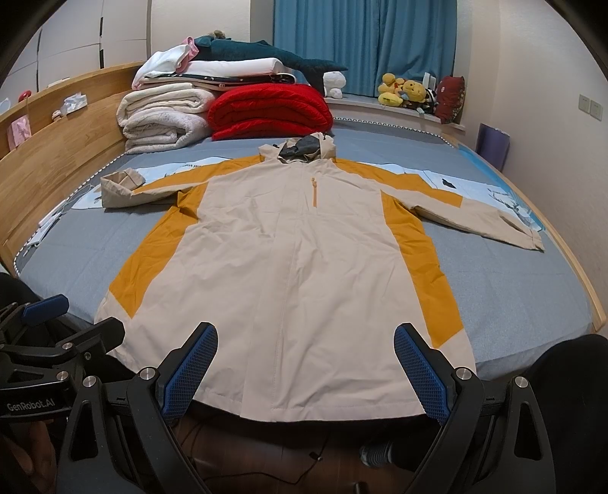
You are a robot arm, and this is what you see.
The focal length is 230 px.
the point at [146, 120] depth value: 841 mm
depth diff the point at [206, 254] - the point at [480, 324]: 102 mm
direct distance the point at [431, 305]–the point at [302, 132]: 922 mm
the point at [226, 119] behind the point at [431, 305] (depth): 575 mm
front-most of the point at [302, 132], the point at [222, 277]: the point at [222, 277]
